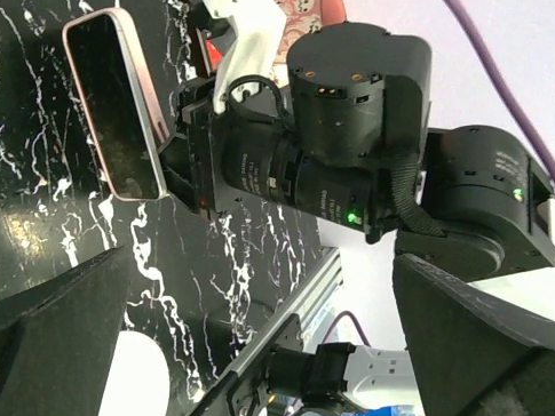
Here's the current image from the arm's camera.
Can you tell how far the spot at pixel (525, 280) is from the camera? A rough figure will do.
around 0.26 m
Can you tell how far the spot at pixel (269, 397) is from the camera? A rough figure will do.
around 0.64 m
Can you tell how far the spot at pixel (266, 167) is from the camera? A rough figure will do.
around 0.28 m
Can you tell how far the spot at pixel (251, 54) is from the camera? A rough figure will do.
around 0.27 m
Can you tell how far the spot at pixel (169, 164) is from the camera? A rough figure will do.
around 0.35 m
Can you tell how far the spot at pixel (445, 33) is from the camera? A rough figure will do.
around 0.67 m
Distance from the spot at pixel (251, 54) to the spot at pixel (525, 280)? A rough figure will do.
around 0.21 m
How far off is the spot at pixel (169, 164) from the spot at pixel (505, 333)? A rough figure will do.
around 0.30 m
